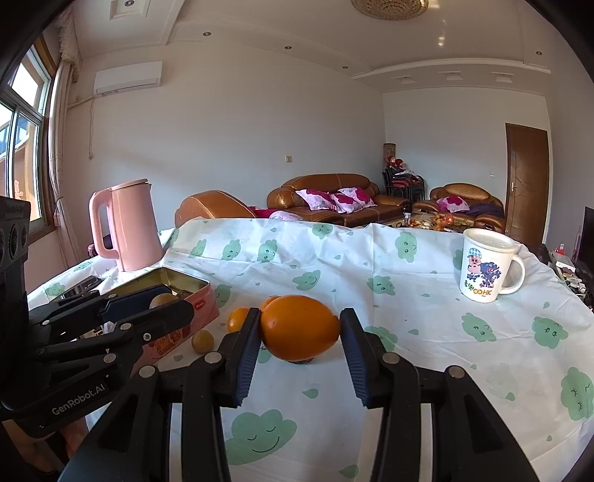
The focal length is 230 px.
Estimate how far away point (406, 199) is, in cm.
342.5
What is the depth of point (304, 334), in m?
0.10
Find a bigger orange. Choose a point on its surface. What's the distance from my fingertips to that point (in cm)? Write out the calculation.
Where the fingertips would meet: pixel (301, 318), depth ≈ 12.9 cm
Bigger orange: pixel (300, 326), depth ≈ 10.0 cm
Forward = object depth − fingertip depth = 10.0 − 12.9 = -2.9 cm
Right of the fingertips ≈ -0.1 cm
Down from the fingertips ≈ -0.4 cm
Distance = √(forward² + right² + down²) = √((-2.9)² + (-0.1)² + (-0.4)²) = 2.9 cm
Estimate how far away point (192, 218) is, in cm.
156.5
